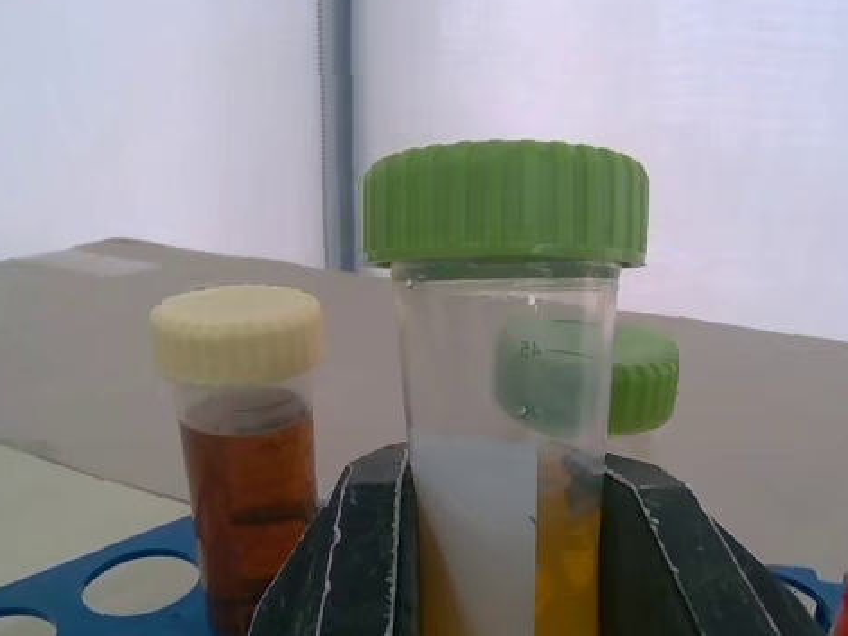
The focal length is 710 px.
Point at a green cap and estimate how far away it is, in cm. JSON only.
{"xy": [491, 198], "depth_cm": 6.8}
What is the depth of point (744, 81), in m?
0.72
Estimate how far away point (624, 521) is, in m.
0.08
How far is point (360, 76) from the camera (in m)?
0.88
